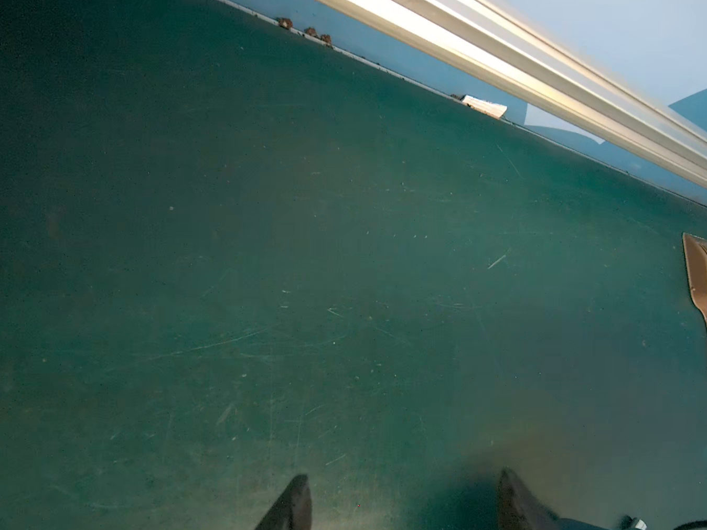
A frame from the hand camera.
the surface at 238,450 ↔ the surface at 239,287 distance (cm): 8.0
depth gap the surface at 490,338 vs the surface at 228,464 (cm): 7.2
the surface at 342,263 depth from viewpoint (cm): 23.5
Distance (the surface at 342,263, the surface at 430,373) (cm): 9.5
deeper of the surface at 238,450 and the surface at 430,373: surface at 430,373
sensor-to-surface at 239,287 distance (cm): 21.1
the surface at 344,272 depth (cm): 23.4
